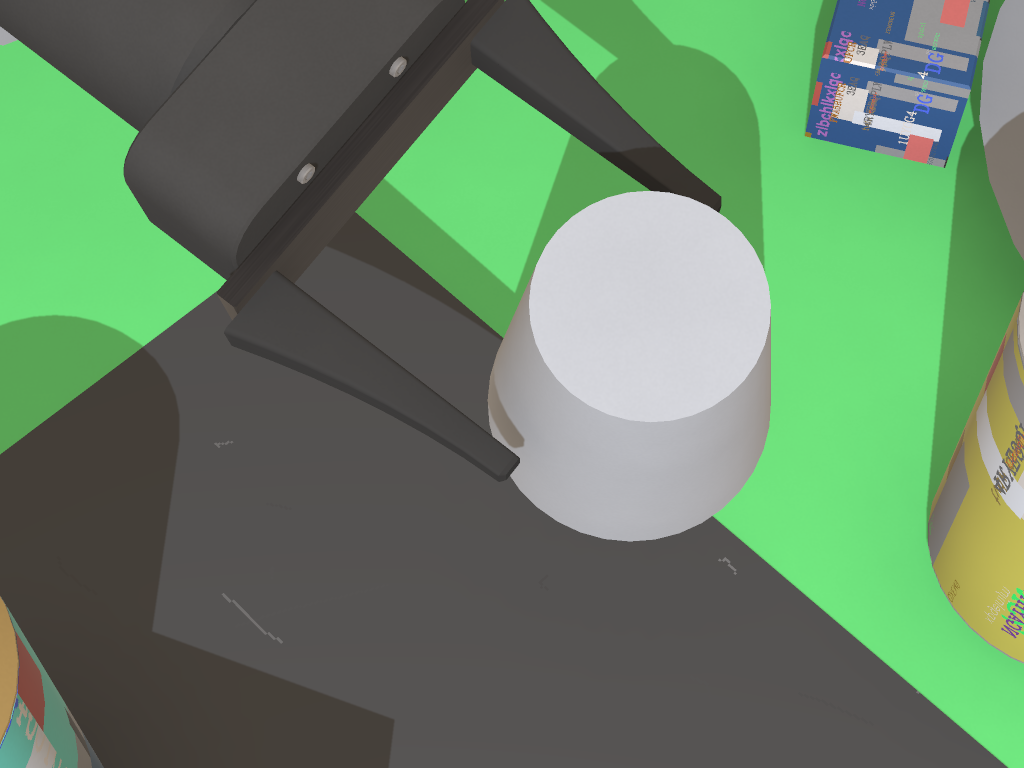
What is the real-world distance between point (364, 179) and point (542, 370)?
0.269 feet

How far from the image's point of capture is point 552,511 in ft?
1.465

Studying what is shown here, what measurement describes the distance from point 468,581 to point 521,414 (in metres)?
0.078

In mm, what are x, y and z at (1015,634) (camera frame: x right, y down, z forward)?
(128, 64, 448)

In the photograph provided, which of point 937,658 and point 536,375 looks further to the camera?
point 937,658

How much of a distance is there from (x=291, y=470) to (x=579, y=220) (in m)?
0.147

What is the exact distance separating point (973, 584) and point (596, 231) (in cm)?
14.7

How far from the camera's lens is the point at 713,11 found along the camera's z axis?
58.1 cm

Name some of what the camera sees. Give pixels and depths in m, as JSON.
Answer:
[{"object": "cup", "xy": [637, 369], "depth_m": 0.372}]

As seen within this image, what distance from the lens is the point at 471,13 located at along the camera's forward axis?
0.427 m

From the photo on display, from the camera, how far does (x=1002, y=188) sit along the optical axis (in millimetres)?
516

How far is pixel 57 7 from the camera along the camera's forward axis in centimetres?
42.0

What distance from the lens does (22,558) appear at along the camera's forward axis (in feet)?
1.567

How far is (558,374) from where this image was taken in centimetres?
37.2

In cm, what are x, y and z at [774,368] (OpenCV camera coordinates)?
(7.6, -0.4, 50.9)

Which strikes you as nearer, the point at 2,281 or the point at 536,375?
the point at 536,375

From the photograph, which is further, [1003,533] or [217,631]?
[217,631]

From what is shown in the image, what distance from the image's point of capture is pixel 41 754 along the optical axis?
365 mm
